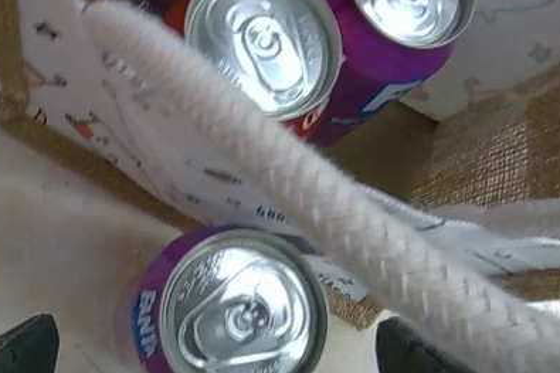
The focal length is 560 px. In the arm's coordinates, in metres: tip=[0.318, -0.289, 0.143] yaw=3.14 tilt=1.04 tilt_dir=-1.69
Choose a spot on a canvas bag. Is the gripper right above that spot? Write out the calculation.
Canvas bag: at (536, 141)
Going straight down, the gripper lands at: (208, 334)
Error right in the picture ≈ 0.114 m
Error up in the picture ≈ 0.066 m
Picture right, in the arm's axes = (cos(yaw), sin(yaw)) = (cos(3.14), sin(3.14)) = (-1.000, 0.002)
Picture up, in the arm's axes = (-sin(yaw), cos(yaw)) = (-0.002, -1.000)
Move = error right · picture right + error up · picture up = 0.114 · (-1.000, 0.002) + 0.066 · (-0.002, -1.000) = (-0.114, -0.066) m
New position = tip + move = (0.318, -0.289) + (-0.114, -0.066) = (0.204, -0.355) m
Length of the move = √((-0.114)² + (-0.066)²) = 0.132 m
Lined up (within 0.02 m)? 0.132 ≥ 0.02, so no
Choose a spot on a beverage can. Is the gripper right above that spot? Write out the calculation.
Beverage can: at (258, 20)
Going straight down, the gripper lands at: (208, 334)
Error right in the picture ≈ 0.015 m
Error up in the picture ≈ 0.100 m
Picture right, in the arm's axes = (cos(yaw), sin(yaw)) = (cos(3.14), sin(3.14)) = (-1.000, 0.002)
Picture up, in the arm's axes = (-sin(yaw), cos(yaw)) = (-0.002, -1.000)
Move = error right · picture right + error up · picture up = 0.015 · (-1.000, 0.002) + 0.100 · (-0.002, -1.000) = (-0.015, -0.100) m
New position = tip + move = (0.318, -0.289) + (-0.015, -0.100) = (0.303, -0.389) m
Length of the move = √((-0.015)² + (-0.100)²) = 0.101 m
Lined up (within 0.02 m)? 0.101 ≥ 0.02, so no
